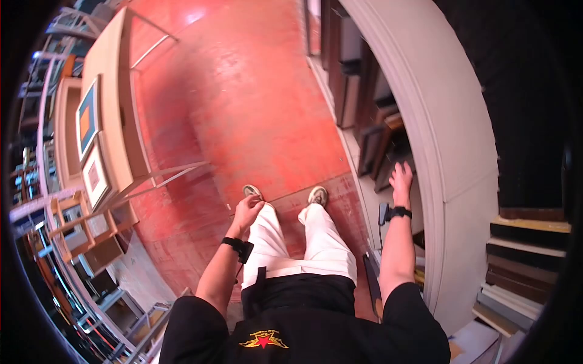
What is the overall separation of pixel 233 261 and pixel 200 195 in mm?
1122

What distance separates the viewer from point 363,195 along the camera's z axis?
1071mm

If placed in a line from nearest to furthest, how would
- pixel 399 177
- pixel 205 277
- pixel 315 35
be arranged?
pixel 205 277 → pixel 399 177 → pixel 315 35

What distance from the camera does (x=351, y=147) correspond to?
3.422ft

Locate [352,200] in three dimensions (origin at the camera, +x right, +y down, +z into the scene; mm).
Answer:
(433, 170, 1271)

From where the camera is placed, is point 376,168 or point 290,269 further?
point 376,168

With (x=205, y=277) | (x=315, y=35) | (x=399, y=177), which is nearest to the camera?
(x=205, y=277)

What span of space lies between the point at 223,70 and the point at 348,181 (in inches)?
48.82

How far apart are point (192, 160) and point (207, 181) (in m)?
0.21

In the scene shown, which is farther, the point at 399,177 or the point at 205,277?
the point at 399,177

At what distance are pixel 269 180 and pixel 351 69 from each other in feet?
3.09

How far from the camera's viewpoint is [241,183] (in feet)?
4.35

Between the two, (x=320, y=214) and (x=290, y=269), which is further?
(x=320, y=214)

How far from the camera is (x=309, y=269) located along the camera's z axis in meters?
0.54

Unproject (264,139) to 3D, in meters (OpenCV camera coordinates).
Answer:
(-0.184, -0.255, 1.270)

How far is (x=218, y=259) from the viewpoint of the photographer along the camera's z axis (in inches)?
16.00

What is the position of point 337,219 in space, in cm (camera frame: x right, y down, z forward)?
(34.3, 31.8, 133.1)

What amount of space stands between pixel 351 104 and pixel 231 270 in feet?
2.40

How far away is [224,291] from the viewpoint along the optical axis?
36.2 cm

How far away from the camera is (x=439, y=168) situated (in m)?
0.23

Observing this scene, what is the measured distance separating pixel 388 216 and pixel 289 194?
2.865ft

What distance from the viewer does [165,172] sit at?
4.548 ft

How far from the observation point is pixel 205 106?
50.21 inches
